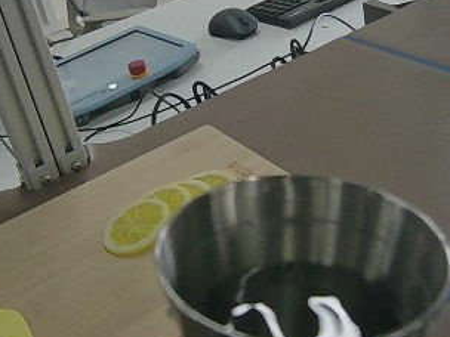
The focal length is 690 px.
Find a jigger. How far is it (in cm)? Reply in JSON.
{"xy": [304, 296], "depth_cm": 17.7}
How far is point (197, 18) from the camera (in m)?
1.38
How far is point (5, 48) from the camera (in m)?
0.62
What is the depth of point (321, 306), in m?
0.17
